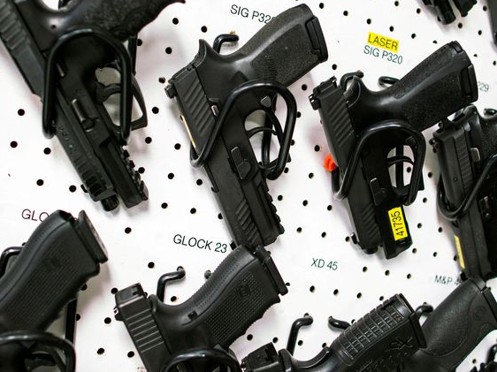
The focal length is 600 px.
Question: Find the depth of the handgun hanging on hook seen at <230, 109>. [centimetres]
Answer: about 41.5 centimetres

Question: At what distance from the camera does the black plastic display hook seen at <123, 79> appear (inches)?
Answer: about 14.6 inches

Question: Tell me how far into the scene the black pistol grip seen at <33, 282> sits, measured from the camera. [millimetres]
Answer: about 372 millimetres

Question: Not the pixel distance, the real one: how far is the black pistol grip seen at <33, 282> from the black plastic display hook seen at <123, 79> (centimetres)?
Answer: about 13.8 centimetres

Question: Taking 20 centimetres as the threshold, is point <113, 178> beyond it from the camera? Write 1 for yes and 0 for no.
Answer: 1

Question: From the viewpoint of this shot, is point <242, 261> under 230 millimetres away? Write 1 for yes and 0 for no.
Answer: 0

